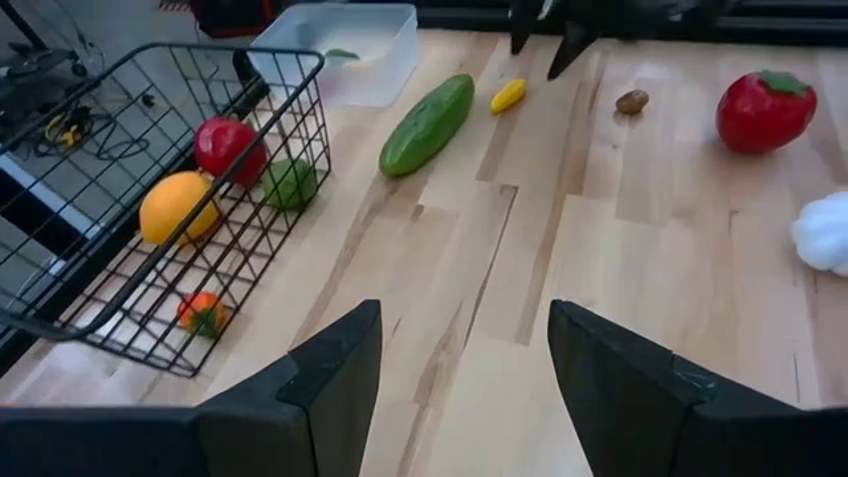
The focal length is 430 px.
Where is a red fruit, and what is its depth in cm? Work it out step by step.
Location: (770, 101)
Edges: (766, 70), (766, 151)
Size in the image = 151 - 70 = 81 px
Real size: about 6.9 cm
Distance = focal length * real size / size in the image = 430 * 6.9 / 81 = 36.6 cm
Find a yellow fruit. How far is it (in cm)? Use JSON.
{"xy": [510, 93], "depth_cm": 47.7}
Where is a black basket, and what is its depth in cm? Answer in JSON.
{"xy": [104, 290], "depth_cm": 39.9}
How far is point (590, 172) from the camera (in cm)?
40.6
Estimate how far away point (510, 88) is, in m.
0.480
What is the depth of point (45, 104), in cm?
254.2
